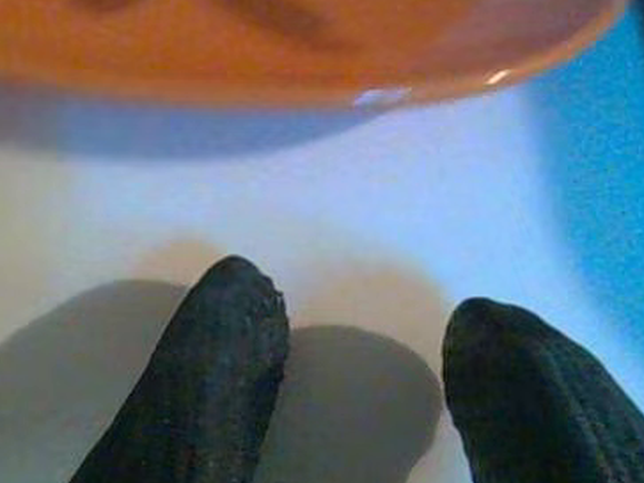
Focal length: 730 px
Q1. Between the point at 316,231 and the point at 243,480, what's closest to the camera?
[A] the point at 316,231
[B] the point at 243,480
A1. B

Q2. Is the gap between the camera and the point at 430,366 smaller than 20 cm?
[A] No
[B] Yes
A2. B

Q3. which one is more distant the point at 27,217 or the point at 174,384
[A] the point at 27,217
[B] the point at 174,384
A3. A

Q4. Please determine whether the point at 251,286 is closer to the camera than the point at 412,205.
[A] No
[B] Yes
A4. B

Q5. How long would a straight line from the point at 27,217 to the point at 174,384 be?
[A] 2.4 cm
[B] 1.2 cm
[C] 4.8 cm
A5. C

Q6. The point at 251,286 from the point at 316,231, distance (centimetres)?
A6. 2.5 cm

